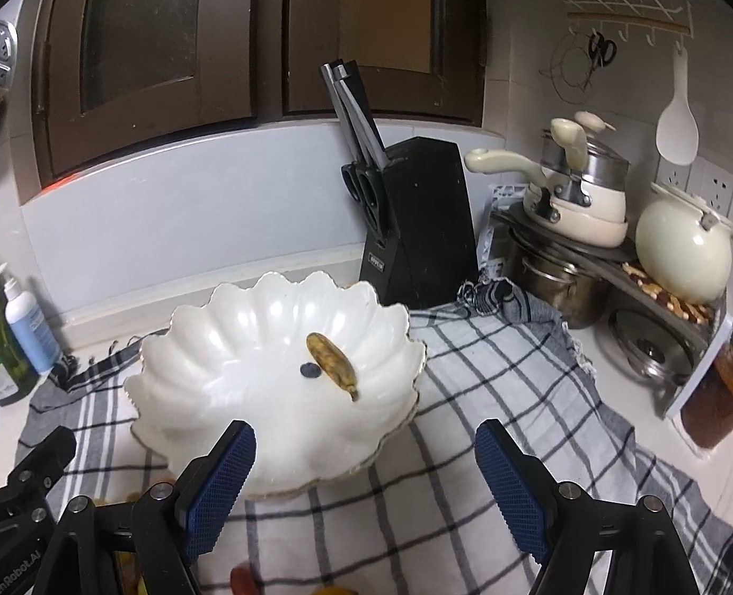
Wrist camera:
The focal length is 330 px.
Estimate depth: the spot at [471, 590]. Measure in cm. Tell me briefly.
15.5 cm, roughly.
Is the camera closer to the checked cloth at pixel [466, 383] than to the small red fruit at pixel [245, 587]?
no
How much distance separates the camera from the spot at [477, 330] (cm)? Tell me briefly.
Maybe 42.3 cm.
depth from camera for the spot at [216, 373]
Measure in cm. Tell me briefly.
33.4 cm or so.
